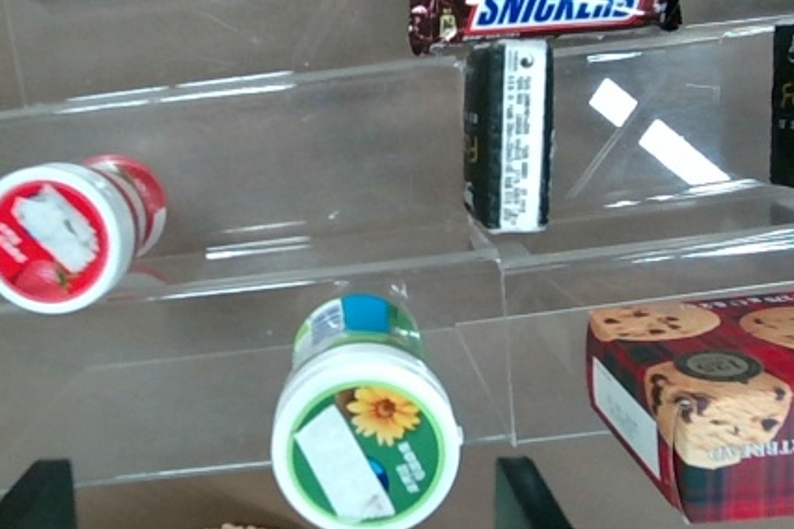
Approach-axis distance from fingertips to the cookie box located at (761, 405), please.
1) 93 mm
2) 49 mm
2
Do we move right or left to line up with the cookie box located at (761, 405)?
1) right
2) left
1
